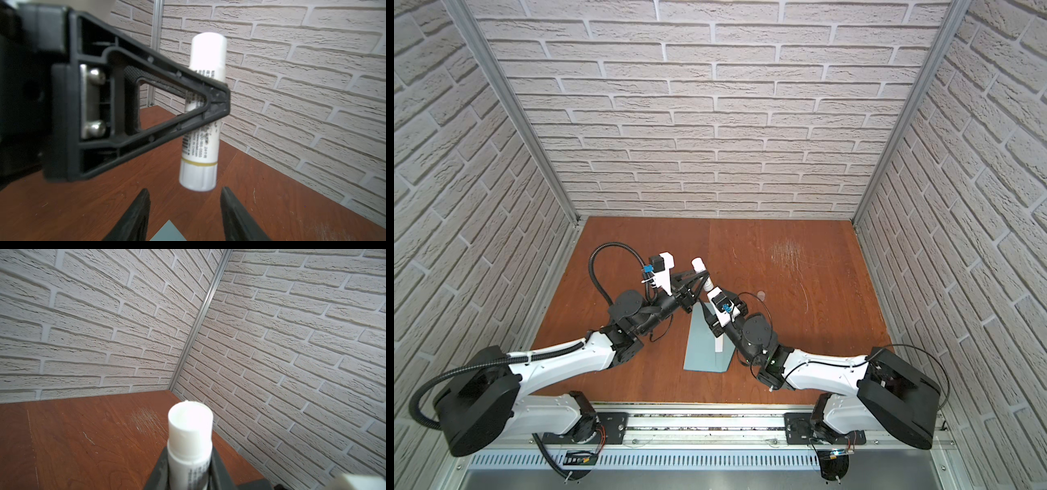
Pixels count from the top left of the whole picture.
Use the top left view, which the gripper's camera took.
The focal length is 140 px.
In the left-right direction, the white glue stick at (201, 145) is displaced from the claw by 11 mm right.
